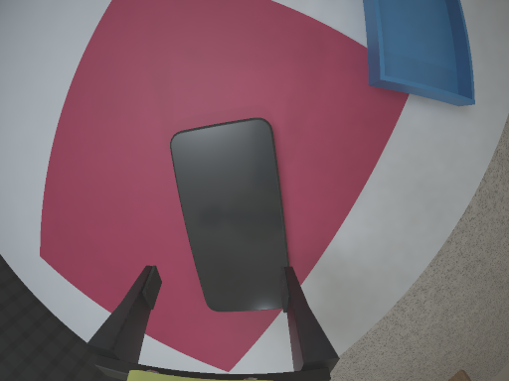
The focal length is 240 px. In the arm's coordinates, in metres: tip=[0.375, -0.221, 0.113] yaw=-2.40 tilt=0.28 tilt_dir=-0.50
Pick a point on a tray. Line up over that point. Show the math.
Tray: pixel (420, 49)
Spot straight below the gripper: (231, 241)
Offset right in the image ≈ 0.146 m
Offset up in the image ≈ 0.147 m
Image right, in the arm's axes = (cos(yaw), sin(yaw)) = (cos(-2.40), sin(-2.40)) = (-0.737, -0.675)
Image up, in the arm's axes = (-sin(yaw), cos(yaw)) = (0.675, -0.737)
Move = offset right × image right + offset up × image up = 0.146 × (-0.737, -0.675) + 0.147 × (0.675, -0.737) = (-0.008, -0.207) m
Goal = tip + move = (0.375, -0.221) + (-0.008, -0.207) = (0.367, -0.428) m
Distance to move = √((-0.008)² + (-0.207)²) = 0.207 m
Lined up already (within 0.02 m)? 0.207 ≥ 0.02, so no
